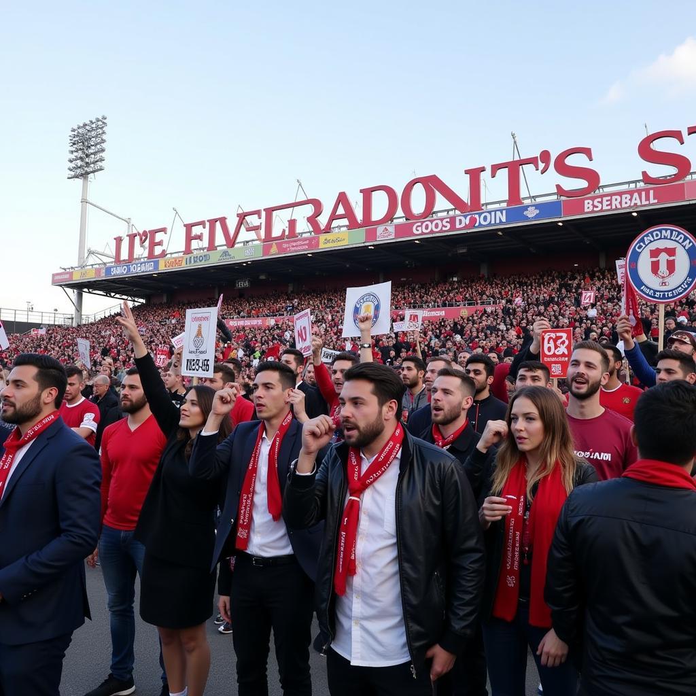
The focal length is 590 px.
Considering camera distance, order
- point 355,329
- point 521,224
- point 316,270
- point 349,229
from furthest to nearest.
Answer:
point 316,270 > point 349,229 > point 521,224 > point 355,329

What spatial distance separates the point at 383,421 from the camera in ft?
8.28

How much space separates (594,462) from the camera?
3.41 metres

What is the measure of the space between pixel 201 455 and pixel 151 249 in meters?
37.6

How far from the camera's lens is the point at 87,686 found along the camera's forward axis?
3791 millimetres

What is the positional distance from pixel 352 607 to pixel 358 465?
570mm

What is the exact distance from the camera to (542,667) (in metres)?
2.49

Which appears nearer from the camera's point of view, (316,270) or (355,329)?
(355,329)

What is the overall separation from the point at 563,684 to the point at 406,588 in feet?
2.75

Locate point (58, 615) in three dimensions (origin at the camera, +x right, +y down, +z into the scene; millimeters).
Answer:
(-1359, 1254, 2764)

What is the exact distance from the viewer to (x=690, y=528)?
1.90 meters

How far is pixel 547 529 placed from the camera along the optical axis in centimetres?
254

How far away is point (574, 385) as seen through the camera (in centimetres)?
366

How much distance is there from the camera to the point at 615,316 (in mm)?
17359

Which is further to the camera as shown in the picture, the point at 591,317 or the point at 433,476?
the point at 591,317

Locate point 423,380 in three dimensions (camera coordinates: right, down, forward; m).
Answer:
(0.85, 0.36, 6.66)

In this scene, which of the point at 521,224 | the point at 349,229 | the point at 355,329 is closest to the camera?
the point at 355,329

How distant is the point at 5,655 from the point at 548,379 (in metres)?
3.99

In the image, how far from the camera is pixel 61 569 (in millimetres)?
2701

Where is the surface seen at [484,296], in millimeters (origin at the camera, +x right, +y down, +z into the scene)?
(6207, -2326, 26719)

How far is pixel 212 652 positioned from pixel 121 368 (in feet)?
66.1

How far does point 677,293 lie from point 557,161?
67.1 feet

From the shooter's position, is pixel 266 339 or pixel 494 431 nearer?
pixel 494 431
